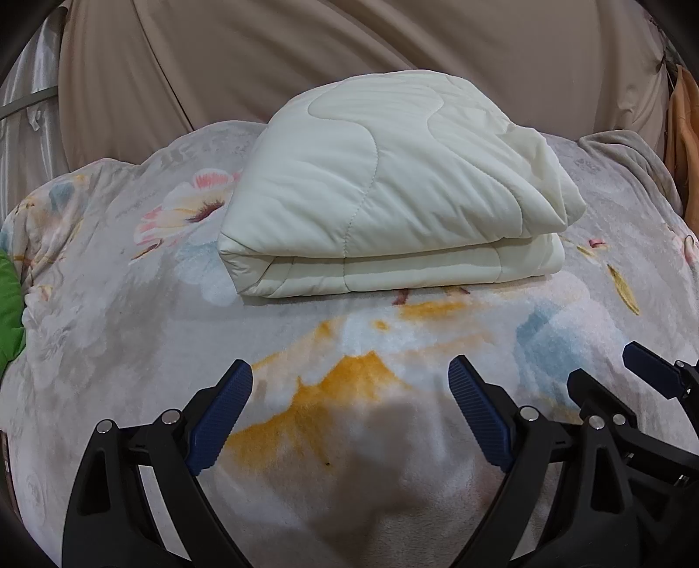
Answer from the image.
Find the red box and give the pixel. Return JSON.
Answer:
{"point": null}
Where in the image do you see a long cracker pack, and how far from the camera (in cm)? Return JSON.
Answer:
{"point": null, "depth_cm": null}
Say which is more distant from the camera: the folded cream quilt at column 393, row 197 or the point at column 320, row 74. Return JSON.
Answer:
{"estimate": "point at column 320, row 74"}
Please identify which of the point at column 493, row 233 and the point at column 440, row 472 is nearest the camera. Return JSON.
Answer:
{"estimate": "point at column 440, row 472"}
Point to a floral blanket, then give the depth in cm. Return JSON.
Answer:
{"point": [131, 332], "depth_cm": 17.3}
